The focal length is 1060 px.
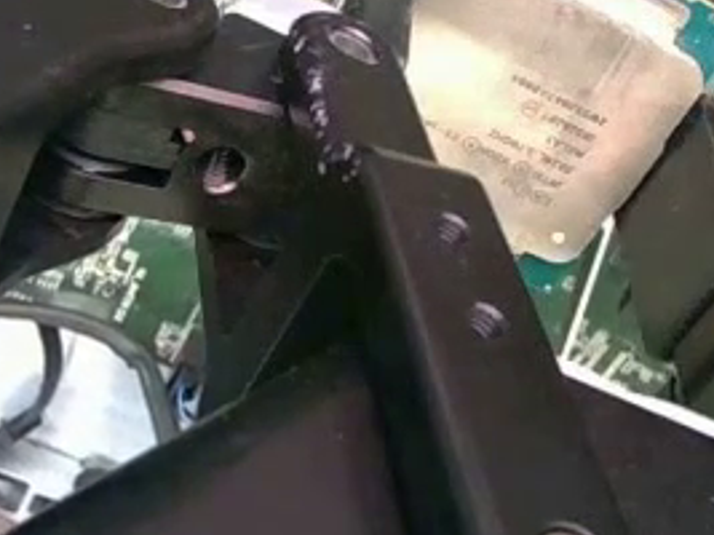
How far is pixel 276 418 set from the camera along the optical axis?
0.07m

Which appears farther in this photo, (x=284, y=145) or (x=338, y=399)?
(x=284, y=145)

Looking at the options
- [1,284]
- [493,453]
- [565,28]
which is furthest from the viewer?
[565,28]

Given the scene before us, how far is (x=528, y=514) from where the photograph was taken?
0.07m

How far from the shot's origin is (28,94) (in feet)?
0.28

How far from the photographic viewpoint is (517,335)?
0.260 ft

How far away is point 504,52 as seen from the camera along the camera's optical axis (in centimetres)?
13.7

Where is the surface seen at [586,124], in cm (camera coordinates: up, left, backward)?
(2.0, -3.2, -14.3)

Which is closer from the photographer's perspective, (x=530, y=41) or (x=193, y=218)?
(x=193, y=218)

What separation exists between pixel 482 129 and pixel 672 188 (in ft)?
0.09

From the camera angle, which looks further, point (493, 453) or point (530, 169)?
point (530, 169)

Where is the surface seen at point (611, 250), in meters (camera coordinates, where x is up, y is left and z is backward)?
(0.004, -0.060, -0.247)

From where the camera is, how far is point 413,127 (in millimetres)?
102

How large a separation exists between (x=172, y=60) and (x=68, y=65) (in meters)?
0.01

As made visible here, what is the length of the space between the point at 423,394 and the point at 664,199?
81mm

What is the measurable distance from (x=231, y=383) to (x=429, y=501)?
37 millimetres

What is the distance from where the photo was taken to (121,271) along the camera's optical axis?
10.33 inches

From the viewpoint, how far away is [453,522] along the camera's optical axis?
6.5 centimetres

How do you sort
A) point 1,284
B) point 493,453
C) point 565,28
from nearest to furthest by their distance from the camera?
point 493,453 → point 1,284 → point 565,28

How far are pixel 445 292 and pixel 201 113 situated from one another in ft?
0.12

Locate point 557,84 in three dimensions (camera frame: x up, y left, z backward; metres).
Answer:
(0.025, -0.027, -0.139)

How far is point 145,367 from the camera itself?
0.26 m

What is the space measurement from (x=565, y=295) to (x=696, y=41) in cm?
12.2
